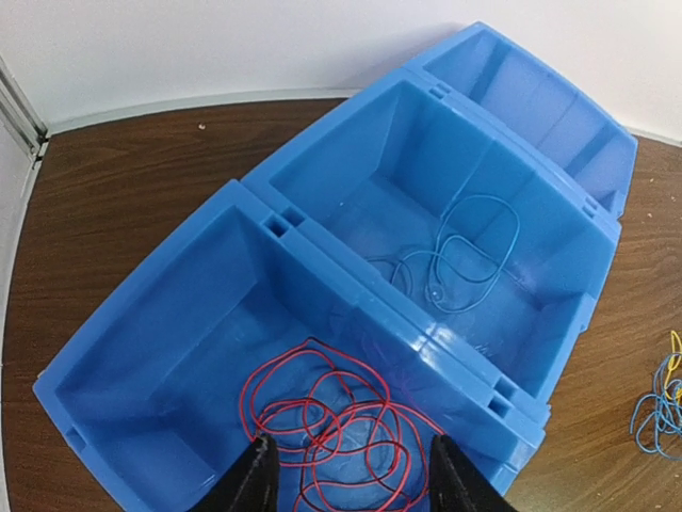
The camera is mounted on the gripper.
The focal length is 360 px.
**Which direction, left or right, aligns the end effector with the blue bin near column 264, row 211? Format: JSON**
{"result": "left"}

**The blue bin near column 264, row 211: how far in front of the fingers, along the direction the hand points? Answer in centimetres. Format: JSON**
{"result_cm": 10.2}

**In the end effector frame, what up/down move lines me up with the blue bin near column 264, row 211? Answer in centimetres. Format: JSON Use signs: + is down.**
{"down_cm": -4.1}

